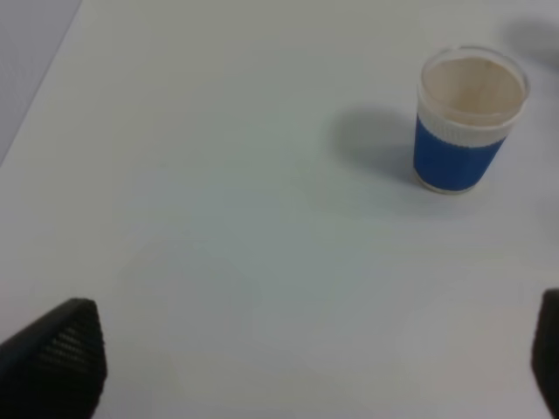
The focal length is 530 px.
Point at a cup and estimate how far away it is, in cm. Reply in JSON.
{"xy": [472, 92], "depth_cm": 37.3}
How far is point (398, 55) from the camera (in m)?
0.536
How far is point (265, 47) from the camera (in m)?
0.554
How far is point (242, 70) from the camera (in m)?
0.535
